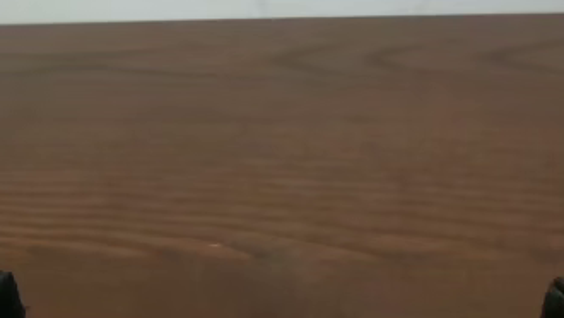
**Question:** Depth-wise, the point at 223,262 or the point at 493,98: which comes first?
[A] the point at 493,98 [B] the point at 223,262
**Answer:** [B]

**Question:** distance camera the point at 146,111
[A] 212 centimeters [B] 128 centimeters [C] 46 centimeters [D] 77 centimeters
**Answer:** [C]

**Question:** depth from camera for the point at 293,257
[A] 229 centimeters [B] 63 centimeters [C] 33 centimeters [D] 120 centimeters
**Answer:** [C]

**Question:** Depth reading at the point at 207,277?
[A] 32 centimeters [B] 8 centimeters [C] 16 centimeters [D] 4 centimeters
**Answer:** [A]

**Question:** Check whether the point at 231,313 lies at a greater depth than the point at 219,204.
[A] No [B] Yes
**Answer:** [A]

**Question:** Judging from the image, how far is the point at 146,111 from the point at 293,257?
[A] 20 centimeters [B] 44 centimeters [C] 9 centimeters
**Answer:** [A]

